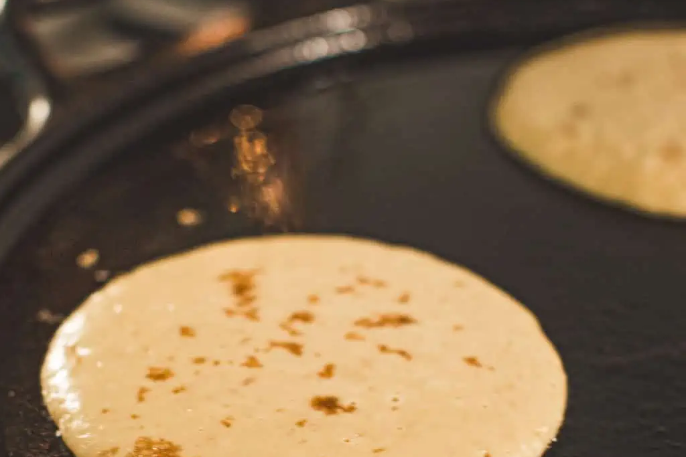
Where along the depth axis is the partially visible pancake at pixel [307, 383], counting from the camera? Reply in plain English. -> Measured from the camera, the partially visible pancake at pixel [307, 383] is 39.5cm away.
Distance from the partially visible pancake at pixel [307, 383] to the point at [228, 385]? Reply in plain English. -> From the point at [228, 385] to the partially visible pancake at pixel [307, 383] it is 1.6cm.
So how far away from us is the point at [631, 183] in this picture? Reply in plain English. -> By my estimate, the point at [631, 183] is 45.2cm from the camera.
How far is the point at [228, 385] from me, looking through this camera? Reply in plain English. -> The estimated depth of the point at [228, 385] from the camera is 39.4cm.
